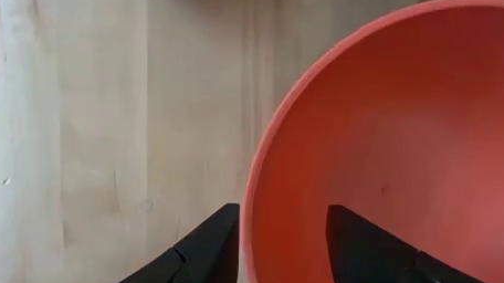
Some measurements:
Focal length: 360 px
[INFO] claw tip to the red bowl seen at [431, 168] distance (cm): 11
